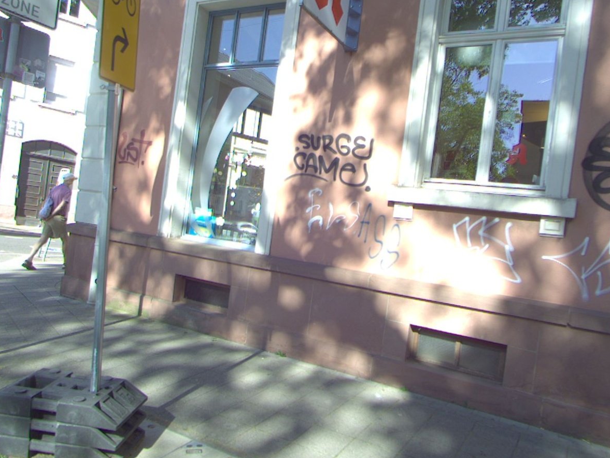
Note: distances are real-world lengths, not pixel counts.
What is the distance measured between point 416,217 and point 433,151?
64 centimetres

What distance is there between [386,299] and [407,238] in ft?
1.75

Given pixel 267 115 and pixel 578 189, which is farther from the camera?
pixel 267 115

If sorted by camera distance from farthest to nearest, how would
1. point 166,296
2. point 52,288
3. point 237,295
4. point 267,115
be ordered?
1. point 267,115
2. point 52,288
3. point 166,296
4. point 237,295

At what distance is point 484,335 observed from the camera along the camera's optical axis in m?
4.06

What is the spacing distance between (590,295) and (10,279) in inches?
306

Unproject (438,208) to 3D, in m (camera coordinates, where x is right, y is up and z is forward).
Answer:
(1.13, 0.17, 4.37)

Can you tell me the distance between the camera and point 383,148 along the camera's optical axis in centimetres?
462

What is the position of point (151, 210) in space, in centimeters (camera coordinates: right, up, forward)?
(-181, 21, 599)

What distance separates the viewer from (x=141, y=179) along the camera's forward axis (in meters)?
6.23

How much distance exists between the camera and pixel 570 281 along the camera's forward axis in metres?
3.84

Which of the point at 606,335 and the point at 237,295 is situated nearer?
the point at 606,335

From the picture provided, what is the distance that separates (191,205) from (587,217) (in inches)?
161

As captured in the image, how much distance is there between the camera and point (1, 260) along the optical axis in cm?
1113

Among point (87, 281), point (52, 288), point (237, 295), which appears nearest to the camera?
point (237, 295)

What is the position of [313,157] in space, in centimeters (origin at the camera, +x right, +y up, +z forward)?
(8, 66, 494)

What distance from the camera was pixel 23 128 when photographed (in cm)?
2121

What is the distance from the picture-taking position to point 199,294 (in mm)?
6002

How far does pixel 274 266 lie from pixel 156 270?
1617mm

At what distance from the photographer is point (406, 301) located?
436 cm

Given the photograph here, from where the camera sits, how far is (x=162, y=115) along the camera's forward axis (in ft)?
19.6

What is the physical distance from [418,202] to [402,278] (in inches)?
25.6

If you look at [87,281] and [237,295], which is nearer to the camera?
[237,295]
